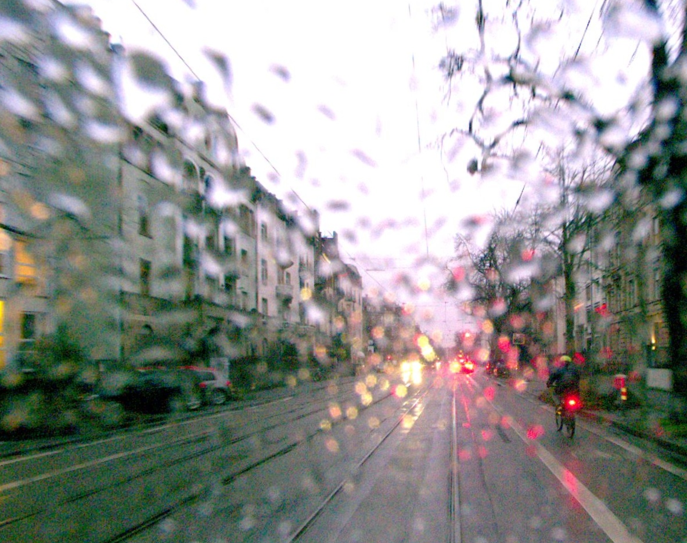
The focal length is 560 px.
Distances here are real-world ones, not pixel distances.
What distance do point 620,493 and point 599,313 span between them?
5381 cm

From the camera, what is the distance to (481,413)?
1577cm

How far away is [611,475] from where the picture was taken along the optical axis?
6.77 metres

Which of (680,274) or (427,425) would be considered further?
(427,425)

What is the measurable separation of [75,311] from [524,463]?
28.8 meters

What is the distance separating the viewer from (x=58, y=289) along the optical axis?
32.1 m

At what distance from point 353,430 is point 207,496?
608cm

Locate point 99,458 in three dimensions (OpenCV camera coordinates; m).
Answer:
(-4.16, 3.27, 10.46)

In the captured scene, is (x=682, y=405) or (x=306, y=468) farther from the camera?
(x=682, y=405)

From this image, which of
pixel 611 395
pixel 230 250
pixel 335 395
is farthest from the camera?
pixel 230 250

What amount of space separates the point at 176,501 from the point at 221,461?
106 inches

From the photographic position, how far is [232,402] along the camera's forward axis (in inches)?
965

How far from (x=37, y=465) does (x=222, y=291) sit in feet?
110

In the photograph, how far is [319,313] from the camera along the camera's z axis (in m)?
71.9

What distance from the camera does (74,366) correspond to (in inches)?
1009

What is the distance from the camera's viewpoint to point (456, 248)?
57.8 metres

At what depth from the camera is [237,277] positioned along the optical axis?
44.9m

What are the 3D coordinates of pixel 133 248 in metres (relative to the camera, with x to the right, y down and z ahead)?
(-10.89, -0.94, 33.75)

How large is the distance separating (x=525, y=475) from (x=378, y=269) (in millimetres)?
42328

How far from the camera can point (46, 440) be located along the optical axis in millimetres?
13406

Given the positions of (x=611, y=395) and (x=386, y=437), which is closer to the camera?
(x=386, y=437)

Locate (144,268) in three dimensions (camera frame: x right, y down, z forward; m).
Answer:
(-10.85, 0.07, 35.17)

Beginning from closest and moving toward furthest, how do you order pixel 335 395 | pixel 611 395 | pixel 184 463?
1. pixel 184 463
2. pixel 611 395
3. pixel 335 395
